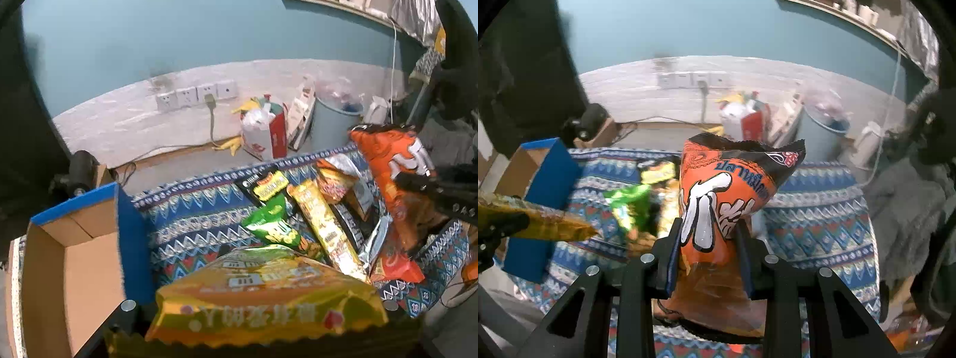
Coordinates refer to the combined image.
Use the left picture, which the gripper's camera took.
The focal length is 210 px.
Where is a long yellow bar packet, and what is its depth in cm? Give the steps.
Location: (322, 226)
Endpoints: (318, 240), (341, 226)
Size in pixels = √((341 − 318)² + (240 − 226)²) = 27 px
Real size ≈ 4.1 cm
Distance = focal length × real size ÷ size in pixels = 210 × 4.1 ÷ 27 = 31.9 cm
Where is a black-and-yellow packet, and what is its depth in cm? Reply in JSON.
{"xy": [267, 185], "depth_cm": 36.6}
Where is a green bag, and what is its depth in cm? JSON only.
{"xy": [276, 227], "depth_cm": 28.5}
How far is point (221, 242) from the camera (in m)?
0.321
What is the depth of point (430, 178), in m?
0.151
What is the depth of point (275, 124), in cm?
77.0
